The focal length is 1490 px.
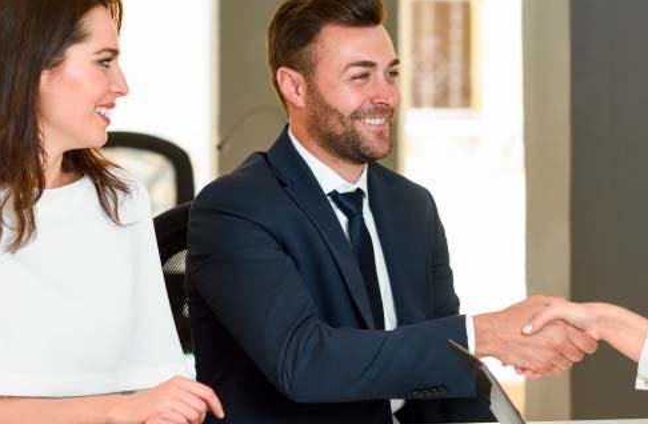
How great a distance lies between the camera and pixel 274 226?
8.32 feet

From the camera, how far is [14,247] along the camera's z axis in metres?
2.15

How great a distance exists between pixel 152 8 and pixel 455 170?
8.54 ft

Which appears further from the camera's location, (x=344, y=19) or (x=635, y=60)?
(x=635, y=60)

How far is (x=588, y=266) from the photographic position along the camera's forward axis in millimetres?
3438

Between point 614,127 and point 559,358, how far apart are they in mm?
1152

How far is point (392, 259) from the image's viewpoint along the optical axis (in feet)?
8.89

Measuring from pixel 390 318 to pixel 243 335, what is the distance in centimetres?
34

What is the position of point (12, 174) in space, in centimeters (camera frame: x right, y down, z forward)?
(-45, -5, 218)

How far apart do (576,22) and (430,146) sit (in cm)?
519

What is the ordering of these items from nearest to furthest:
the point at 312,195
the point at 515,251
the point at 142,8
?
1. the point at 312,195
2. the point at 142,8
3. the point at 515,251

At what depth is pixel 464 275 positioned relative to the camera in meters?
8.22

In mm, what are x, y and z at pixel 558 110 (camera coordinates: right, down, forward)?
(548, -239, 3468)

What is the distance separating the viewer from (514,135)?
8.57 m

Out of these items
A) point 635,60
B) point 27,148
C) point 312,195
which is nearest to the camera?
point 27,148

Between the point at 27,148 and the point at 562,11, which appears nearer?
the point at 27,148

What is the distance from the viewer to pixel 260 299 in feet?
7.95

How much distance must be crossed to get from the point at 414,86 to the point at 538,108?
512 cm

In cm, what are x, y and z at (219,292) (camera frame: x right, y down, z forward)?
(-17, 13, 250)

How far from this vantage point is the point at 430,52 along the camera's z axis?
28.6 ft

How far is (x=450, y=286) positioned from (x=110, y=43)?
93cm

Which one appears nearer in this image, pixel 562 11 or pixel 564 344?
pixel 564 344

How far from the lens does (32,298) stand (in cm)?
217
